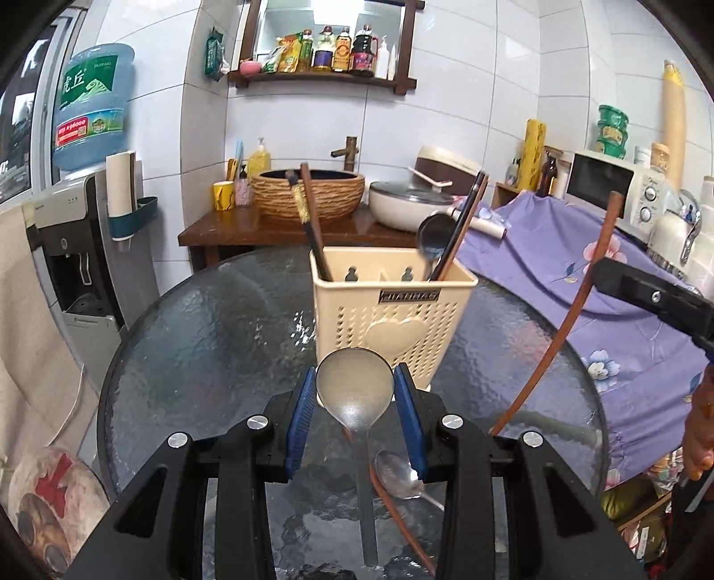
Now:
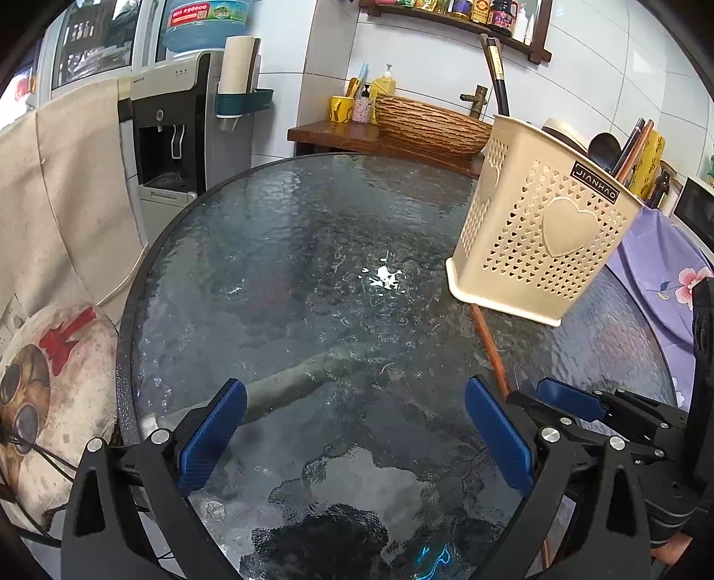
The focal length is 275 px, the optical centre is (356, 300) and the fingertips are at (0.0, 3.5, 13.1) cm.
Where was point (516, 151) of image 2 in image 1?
[322, 305]
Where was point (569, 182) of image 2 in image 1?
[380, 307]
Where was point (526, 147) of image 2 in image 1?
[329, 301]
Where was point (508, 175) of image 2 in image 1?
[323, 322]
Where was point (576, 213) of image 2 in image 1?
[397, 325]
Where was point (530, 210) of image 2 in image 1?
[352, 340]
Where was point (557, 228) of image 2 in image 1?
[384, 342]
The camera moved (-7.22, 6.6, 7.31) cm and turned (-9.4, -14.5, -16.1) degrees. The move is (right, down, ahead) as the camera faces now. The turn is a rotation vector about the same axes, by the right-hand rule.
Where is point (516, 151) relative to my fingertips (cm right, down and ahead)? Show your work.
Same point in image 1: (322, 305)
Lens distortion: too large to triangulate
Estimated depth ≈ 13.5 cm
Right of the camera ≈ 10.3 cm
Down from the camera ≈ -9.5 cm
Offset = (right, down, depth) − fingertips = (10.3, -9.5, 13.5) − (0.0, 3.5, 13.1) = (10.3, -13.0, 0.4) cm
Between the fingers? no
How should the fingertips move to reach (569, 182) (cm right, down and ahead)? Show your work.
Same point in image 1: (380, 307)
Lens distortion: too large to triangulate
Estimated depth ≈ 13.3 cm
Right of the camera ≈ 14.7 cm
Down from the camera ≈ -8.1 cm
Offset = (right, down, depth) − fingertips = (14.7, -8.1, 13.3) − (0.0, 3.5, 13.1) = (14.7, -11.6, 0.2) cm
Between the fingers? no
